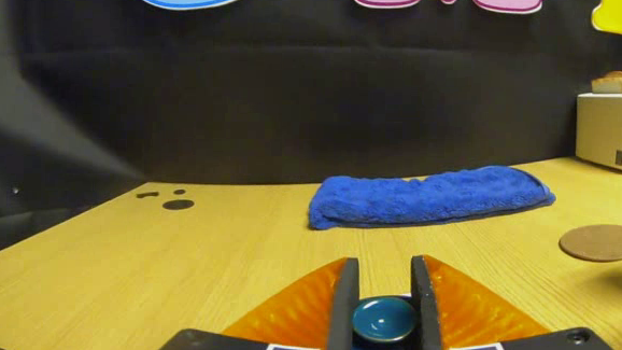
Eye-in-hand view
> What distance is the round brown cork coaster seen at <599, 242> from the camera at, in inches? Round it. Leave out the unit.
10
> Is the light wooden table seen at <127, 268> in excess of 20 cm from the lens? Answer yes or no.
yes
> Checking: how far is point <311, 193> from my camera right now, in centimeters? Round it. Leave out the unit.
60
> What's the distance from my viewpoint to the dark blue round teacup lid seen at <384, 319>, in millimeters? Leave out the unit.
112
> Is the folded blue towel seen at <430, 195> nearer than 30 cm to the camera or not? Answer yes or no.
no
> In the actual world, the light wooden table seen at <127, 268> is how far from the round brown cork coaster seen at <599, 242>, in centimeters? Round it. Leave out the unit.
49
